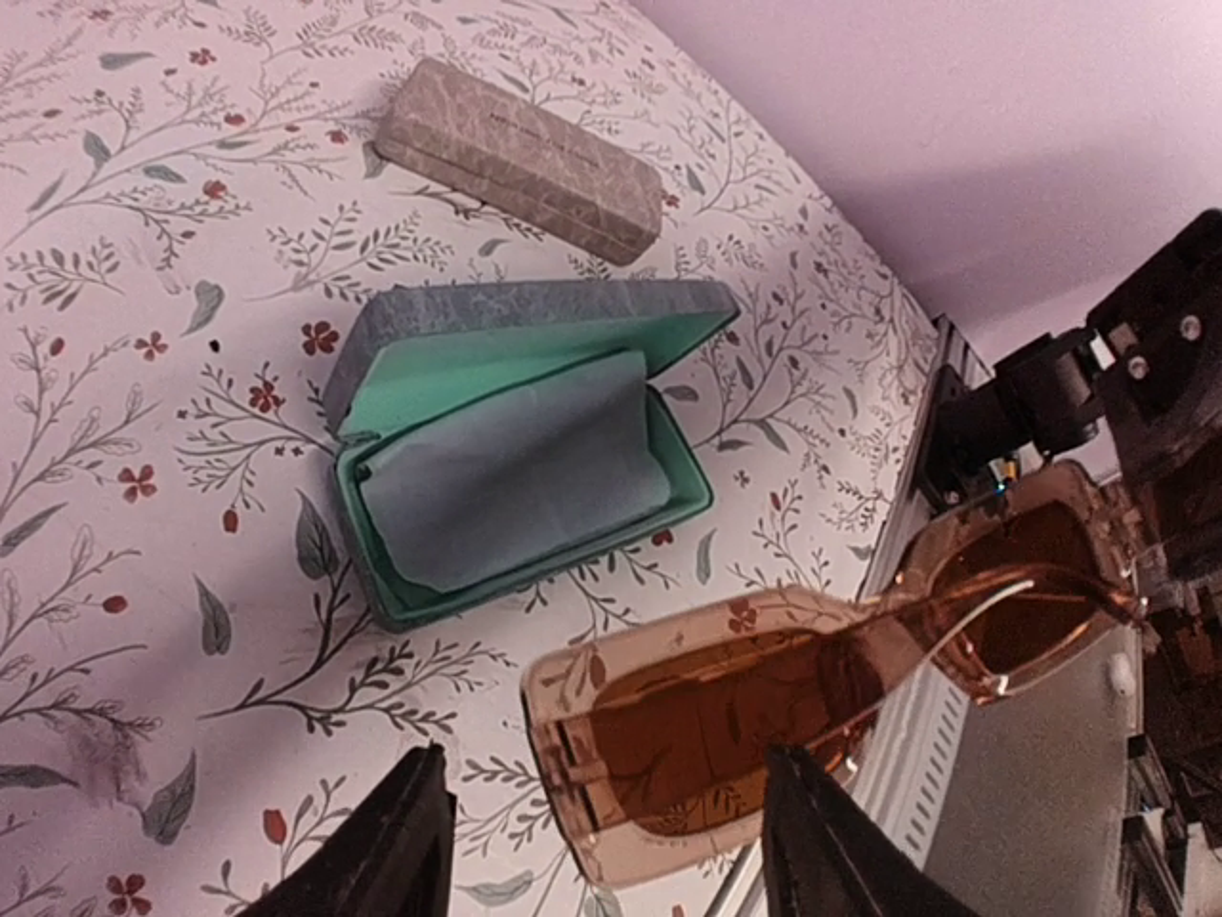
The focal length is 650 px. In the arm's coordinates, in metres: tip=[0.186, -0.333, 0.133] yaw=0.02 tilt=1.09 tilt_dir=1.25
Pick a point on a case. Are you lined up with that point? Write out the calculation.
Case: pixel (426, 352)
Where the gripper would land if lowered straight down: (599, 779)
Gap right in the image ≈ -0.027 m
Gap up in the image ≈ 0.112 m
Image right, in the arm's axes = (cos(yaw), sin(yaw)) = (cos(0.02), sin(0.02)) = (1.000, 0.020)
Image up, in the arm's axes = (-sin(yaw), cos(yaw)) = (-0.020, 1.000)
Move = gap right × image right + gap up × image up = -0.027 × (1.000, 0.020) + 0.112 × (-0.020, 1.000) = (-0.029, 0.111) m
Goal = tip + move = (0.186, -0.333) + (-0.029, 0.111) = (0.157, -0.222) m
Distance to move = √((-0.029)² + 0.111²) = 0.115 m
Lined up (within 0.02 m)? 0.115 ≥ 0.02, so no
